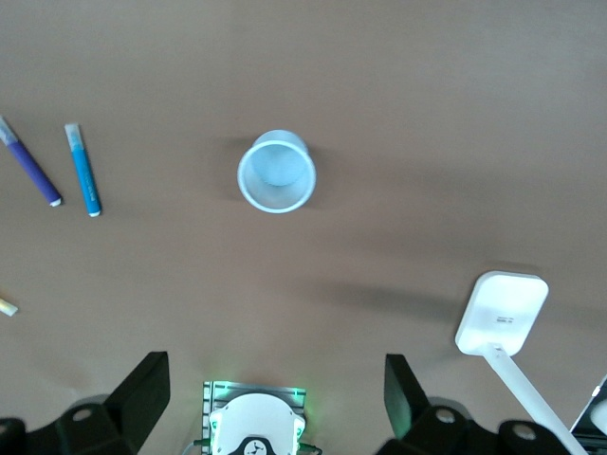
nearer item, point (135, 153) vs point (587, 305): point (135, 153)
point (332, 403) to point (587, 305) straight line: 50 cm
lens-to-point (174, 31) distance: 45 cm
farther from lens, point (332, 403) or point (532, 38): point (332, 403)
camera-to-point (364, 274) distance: 60 cm
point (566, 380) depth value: 71 cm
